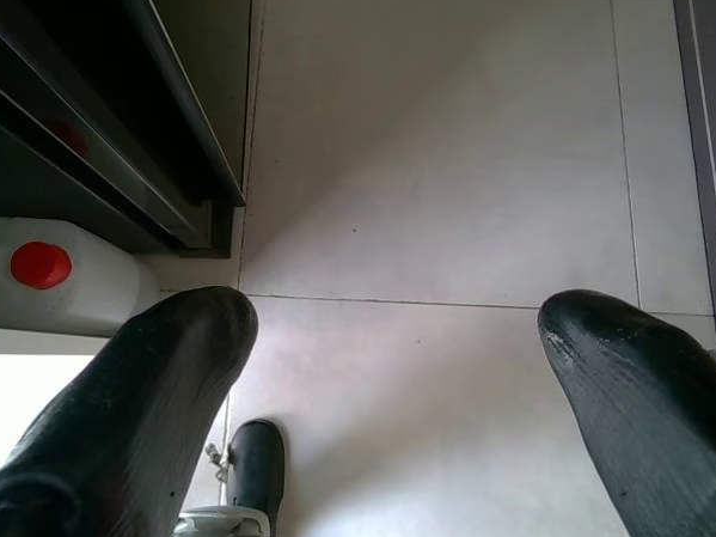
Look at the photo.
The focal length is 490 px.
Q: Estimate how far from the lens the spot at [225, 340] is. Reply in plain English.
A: I'd estimate 9 centimeters.
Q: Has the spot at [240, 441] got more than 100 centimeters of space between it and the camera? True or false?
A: false
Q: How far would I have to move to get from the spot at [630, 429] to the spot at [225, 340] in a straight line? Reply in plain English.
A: I'd say 7 centimeters.
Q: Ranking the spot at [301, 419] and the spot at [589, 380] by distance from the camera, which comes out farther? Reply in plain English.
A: the spot at [301, 419]
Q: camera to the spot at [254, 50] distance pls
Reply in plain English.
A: 76 centimeters from the camera.
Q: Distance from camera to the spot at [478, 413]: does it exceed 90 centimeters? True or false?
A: false
